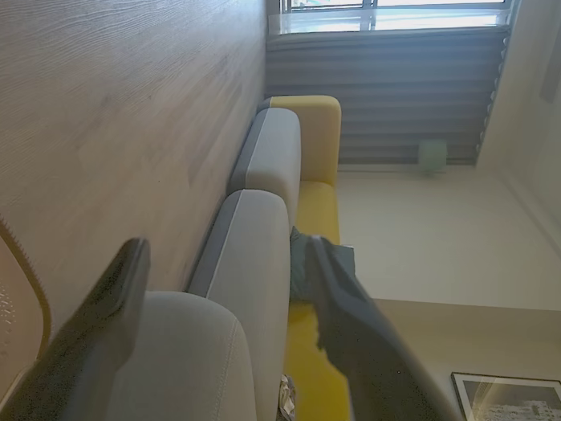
Question: Where along the depth axis is the sofa at x=265, y=156, counting from the camera in metres? Answer in JSON.
Answer: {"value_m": 2.17}

Question: Compared with the spot at x=161, y=122, is the spot at x=324, y=195 farther from the camera? Answer in JSON.
Answer: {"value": true}

Question: From this vantage point, how far off is the spot at x=164, y=159 in metres? Answer in JSON.
Answer: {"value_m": 1.19}

Question: Report the depth value at the spot at x=314, y=203. (in metres) Answer in JSON.
Answer: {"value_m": 2.83}

Question: The spot at x=377, y=258 closer than the spot at x=246, y=305? Answer in JSON.
Answer: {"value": false}

